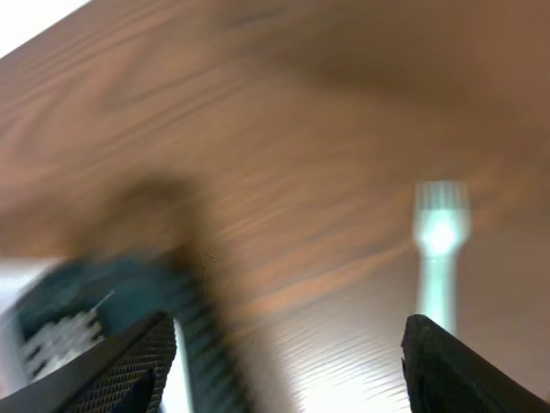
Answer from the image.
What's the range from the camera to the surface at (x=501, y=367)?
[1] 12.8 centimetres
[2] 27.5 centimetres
2
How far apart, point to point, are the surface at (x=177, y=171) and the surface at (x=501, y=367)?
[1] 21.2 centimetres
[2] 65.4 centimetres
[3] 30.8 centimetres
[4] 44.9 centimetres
3
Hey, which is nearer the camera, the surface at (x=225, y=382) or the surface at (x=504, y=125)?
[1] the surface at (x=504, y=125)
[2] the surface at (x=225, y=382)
1
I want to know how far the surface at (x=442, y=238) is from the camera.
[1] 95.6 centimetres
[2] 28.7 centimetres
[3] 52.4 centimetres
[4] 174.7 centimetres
2
